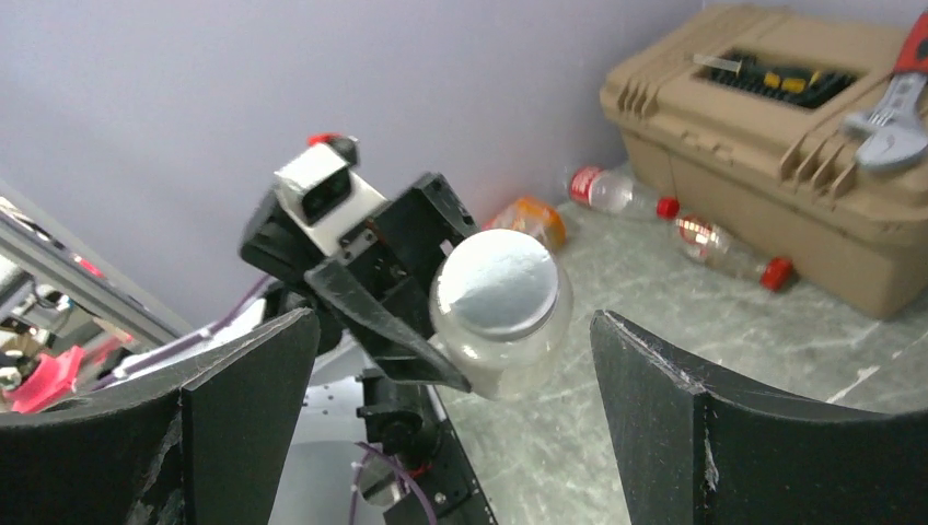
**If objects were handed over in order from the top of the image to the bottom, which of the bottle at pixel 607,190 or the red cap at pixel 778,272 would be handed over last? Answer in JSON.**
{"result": "the red cap"}

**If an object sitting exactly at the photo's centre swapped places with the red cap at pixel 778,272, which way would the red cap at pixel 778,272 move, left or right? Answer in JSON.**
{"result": "left"}

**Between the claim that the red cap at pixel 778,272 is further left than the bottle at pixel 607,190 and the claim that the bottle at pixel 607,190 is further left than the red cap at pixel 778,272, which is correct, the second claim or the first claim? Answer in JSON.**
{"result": "the second claim"}

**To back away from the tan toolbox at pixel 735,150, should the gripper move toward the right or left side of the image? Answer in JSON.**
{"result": "left"}

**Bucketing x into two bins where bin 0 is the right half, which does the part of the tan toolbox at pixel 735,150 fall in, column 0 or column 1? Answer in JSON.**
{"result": "column 0"}

